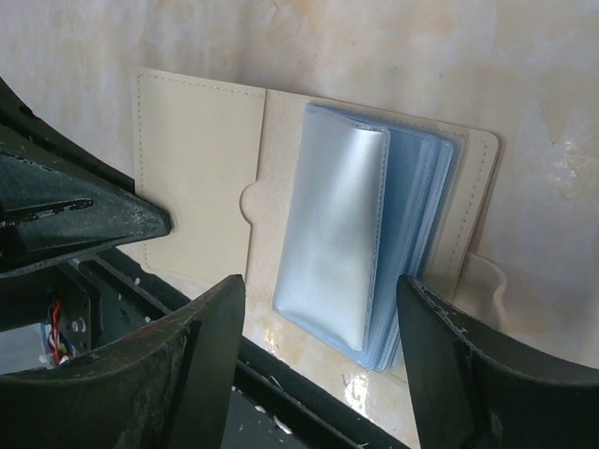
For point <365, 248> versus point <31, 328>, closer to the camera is point <365, 248>.
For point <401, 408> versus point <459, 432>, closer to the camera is point <459, 432>.
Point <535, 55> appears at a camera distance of 0.118m.
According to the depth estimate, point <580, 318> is 0.116m from the camera.
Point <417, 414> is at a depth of 0.114m.
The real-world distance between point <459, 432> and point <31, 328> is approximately 0.560m.
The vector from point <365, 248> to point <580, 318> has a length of 0.073m.
